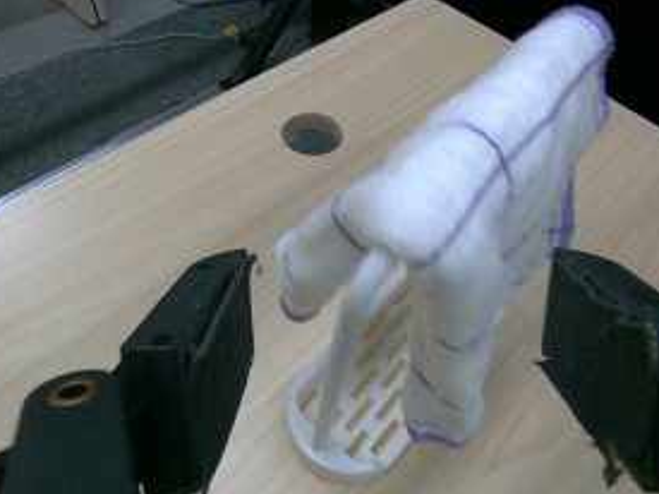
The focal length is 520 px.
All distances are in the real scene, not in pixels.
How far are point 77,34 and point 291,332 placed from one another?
1.47 m

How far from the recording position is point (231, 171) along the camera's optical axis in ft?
1.29

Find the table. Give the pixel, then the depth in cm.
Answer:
(29, 272), 33.6 cm

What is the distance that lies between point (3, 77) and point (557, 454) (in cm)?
151.6

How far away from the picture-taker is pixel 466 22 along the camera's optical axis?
1.750 feet

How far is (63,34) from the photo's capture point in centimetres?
146.2

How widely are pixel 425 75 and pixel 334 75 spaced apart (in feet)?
0.28

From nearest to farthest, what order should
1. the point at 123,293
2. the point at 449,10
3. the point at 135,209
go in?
1. the point at 123,293
2. the point at 135,209
3. the point at 449,10

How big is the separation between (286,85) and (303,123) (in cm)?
4.3

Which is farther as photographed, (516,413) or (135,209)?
(135,209)

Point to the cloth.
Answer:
(475, 185)

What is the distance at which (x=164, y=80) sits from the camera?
1.38 meters

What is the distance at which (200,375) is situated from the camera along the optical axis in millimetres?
70

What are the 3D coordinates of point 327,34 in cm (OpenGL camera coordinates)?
(-0.5, 59.9, -146.9)

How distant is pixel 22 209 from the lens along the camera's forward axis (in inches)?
14.26

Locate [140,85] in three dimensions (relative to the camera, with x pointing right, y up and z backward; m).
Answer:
(-0.485, 0.417, -1.365)

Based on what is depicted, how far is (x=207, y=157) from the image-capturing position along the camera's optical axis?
1.316 ft

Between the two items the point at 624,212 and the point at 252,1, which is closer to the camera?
the point at 624,212

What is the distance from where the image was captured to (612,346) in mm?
78
